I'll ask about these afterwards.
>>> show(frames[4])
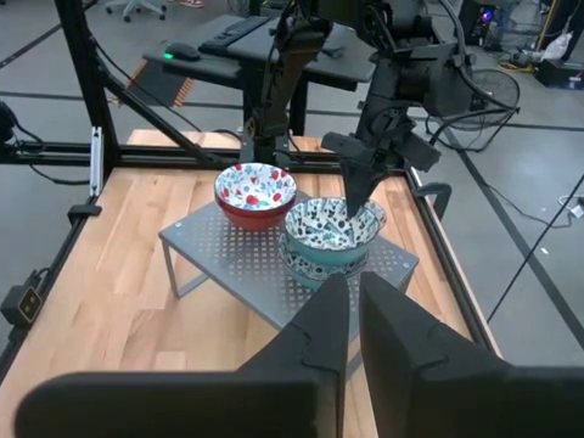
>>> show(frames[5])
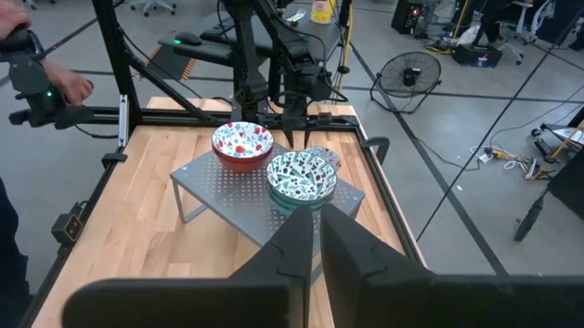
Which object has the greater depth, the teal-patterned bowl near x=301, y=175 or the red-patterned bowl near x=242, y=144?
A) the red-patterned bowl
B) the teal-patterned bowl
A
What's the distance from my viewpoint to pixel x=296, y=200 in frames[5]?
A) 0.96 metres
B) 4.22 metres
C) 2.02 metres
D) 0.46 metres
D
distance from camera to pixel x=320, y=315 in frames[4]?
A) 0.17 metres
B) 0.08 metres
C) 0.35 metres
B
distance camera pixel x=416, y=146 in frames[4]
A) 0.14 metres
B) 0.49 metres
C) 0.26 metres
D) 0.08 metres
B
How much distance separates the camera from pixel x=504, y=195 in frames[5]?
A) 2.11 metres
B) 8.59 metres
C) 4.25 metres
A
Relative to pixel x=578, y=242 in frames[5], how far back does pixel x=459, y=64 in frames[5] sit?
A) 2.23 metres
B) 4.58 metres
A
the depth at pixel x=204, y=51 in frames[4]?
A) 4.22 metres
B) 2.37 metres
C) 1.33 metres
C
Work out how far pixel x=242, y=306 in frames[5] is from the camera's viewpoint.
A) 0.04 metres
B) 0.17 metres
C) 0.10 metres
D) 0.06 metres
A
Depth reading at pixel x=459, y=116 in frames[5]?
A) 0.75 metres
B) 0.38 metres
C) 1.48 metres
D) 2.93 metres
D
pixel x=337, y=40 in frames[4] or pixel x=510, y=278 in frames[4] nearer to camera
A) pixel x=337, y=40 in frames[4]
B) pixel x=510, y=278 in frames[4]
A
